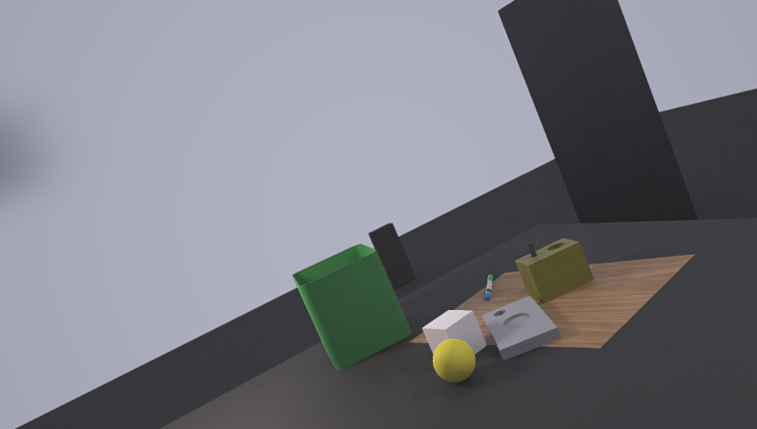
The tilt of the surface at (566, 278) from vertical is 0 deg.
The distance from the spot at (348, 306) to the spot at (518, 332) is 0.264 metres.
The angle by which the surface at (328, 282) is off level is 90 deg.
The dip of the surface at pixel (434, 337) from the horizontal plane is 90 deg.
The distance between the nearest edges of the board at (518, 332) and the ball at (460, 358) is 0.029 metres.
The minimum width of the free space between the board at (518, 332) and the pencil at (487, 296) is 0.085 metres.
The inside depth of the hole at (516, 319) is 0.004 metres.
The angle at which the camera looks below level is 7 deg.
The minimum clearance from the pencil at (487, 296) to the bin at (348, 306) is 0.117 metres.
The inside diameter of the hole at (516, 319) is 0.034 metres.
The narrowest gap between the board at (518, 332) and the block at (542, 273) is 0.008 metres.
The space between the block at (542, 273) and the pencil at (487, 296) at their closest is 0.070 metres.
